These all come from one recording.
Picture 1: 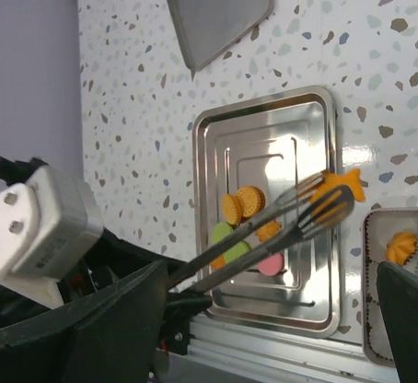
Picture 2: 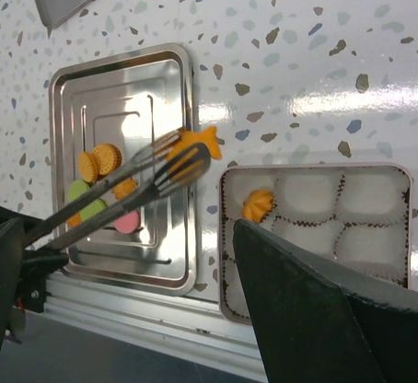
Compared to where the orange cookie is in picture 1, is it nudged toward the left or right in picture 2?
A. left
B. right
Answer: A
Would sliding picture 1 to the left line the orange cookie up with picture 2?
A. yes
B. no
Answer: A
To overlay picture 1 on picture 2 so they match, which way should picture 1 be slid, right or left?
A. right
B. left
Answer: B
